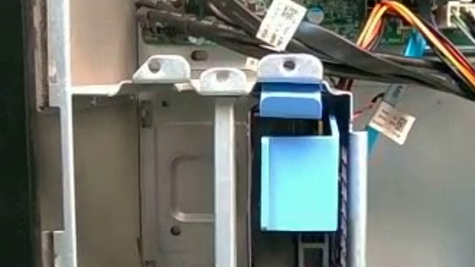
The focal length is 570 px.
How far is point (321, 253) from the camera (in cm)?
16.2
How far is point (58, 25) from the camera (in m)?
0.143
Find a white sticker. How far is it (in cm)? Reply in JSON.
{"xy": [285, 15], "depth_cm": 22.1}
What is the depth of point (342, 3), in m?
0.289
